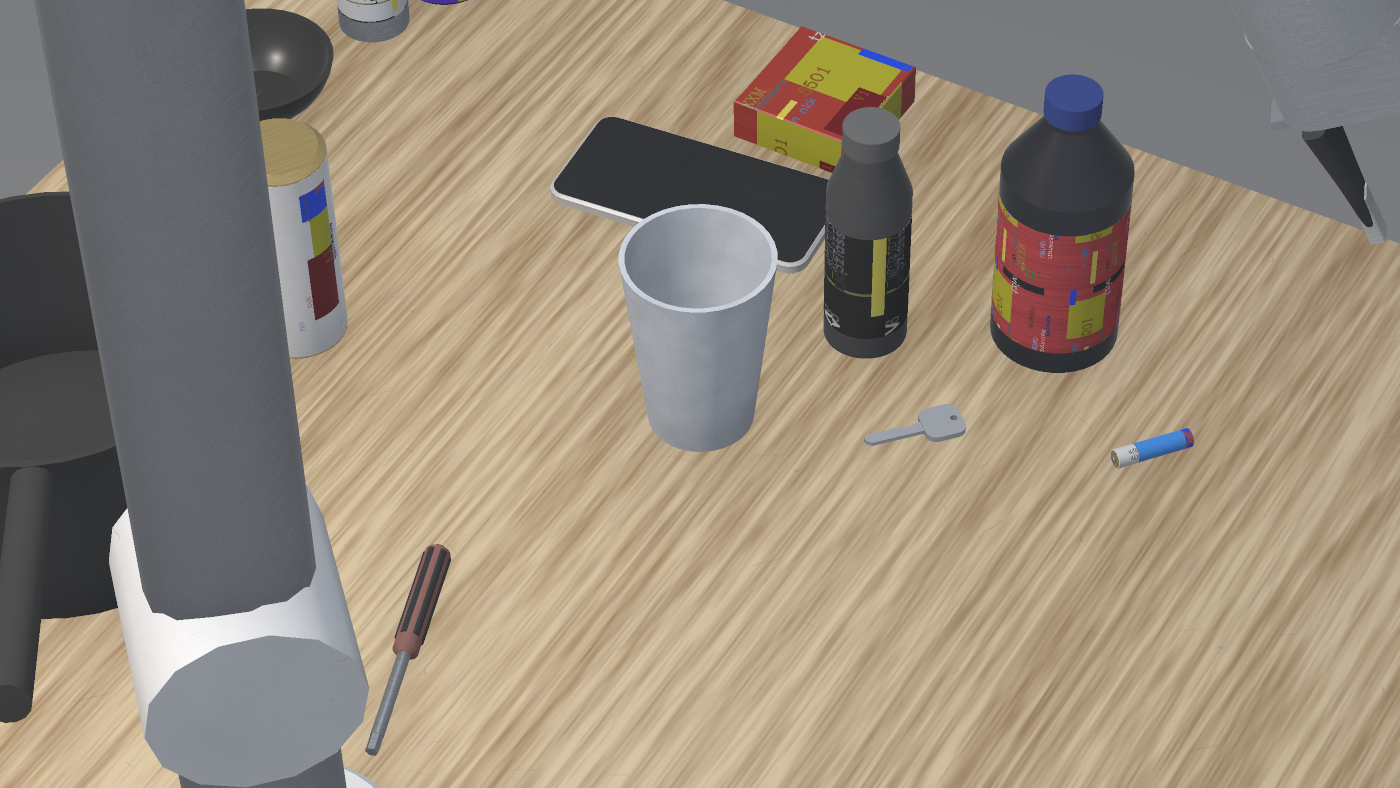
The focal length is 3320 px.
How far does the camera sit from the surface at (282, 97)? Roughly is fine. Reply in plain English.
The z-distance from the camera to the surface at (282, 97) is 2.0 m.
Tell me the distance from the viewpoint to the surface at (1016, 234). Roughly is fine. Reply in plain English.
The surface at (1016, 234) sits 1.7 m from the camera.
is the cup @ (699, 345) further away than 3.4 m from cam
Write 1 for yes and 0 for no.
0
Would the phone @ (687, 172) be more than 4 m from the camera in this shot? Write 1 for yes and 0 for no.
0
Find the distance between the surface at (720, 634) and the camera. Roughly is fine. Reply in plain English.
The camera sees the surface at (720, 634) at a depth of 1.7 m.
the depth at the bottle @ (1062, 234)? Roughly is fine. Reply in plain English.
The bottle @ (1062, 234) sits 1.7 m from the camera.
